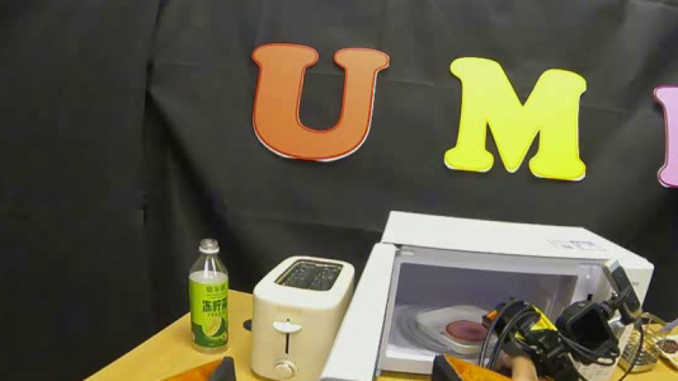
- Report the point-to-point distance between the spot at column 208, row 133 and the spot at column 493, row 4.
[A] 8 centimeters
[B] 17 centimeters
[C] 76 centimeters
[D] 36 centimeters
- C
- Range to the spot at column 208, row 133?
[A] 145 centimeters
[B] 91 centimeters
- B
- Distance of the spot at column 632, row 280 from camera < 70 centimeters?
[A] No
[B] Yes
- B
